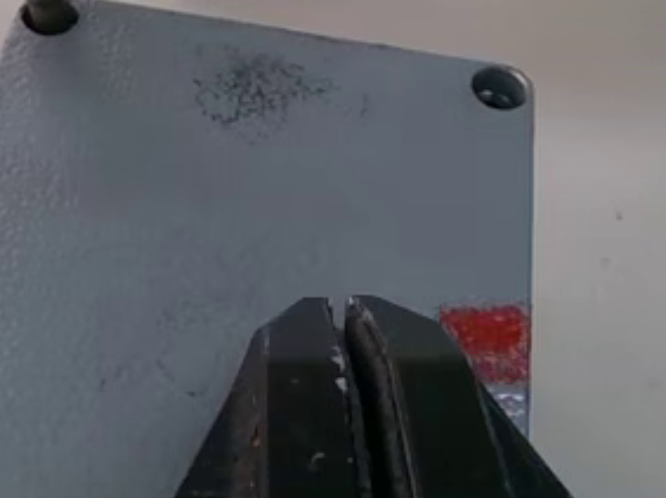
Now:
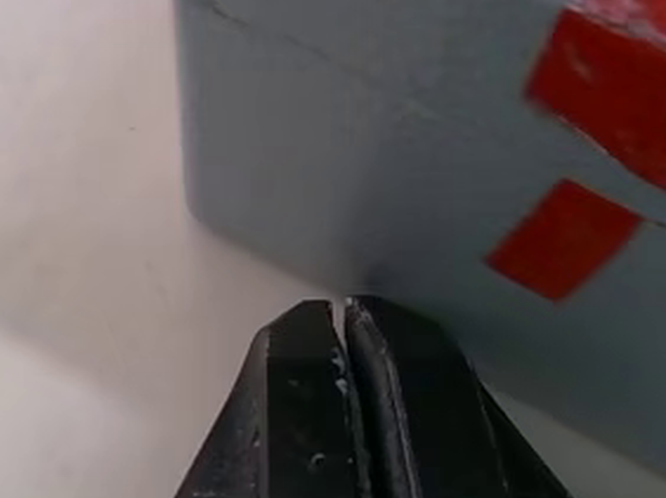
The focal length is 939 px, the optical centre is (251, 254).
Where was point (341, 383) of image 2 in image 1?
on the gripper
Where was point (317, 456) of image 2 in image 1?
on the gripper
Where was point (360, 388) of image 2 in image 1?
on the gripper
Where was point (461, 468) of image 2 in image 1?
on the gripper
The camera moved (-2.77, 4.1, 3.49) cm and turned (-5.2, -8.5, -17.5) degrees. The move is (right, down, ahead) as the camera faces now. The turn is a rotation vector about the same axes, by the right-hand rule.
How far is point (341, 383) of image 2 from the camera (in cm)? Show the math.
In image 1: it moves with the camera, so can't triangulate
Depth ≈ 7.5 cm
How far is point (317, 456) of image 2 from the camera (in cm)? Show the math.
In image 1: it moves with the camera, so can't triangulate
Depth ≈ 6.7 cm
